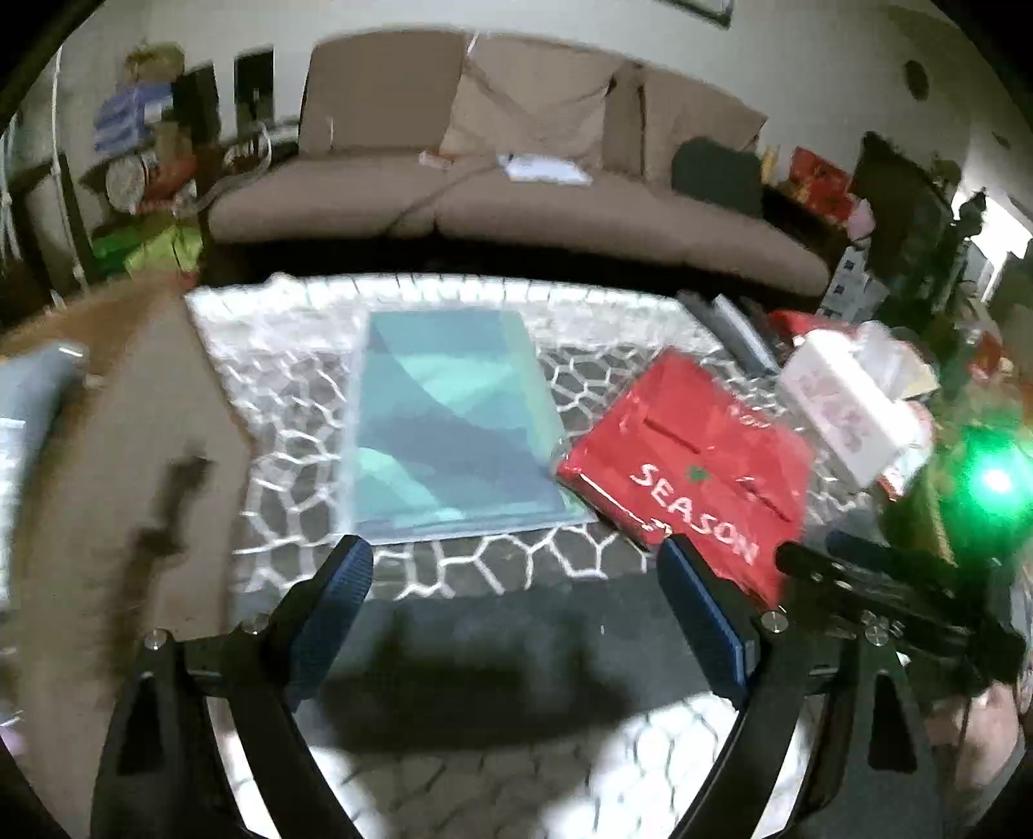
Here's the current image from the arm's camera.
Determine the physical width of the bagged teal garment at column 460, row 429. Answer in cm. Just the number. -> 15.3
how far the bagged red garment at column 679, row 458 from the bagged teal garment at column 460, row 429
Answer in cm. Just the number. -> 16.8
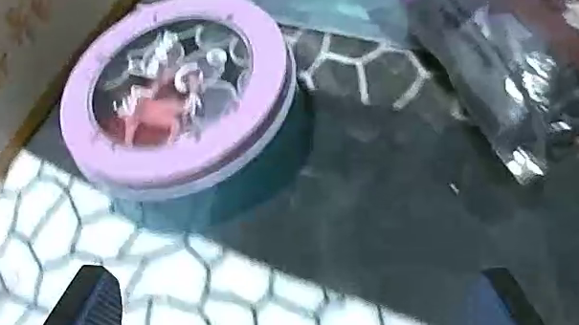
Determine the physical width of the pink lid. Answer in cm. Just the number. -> 10.6
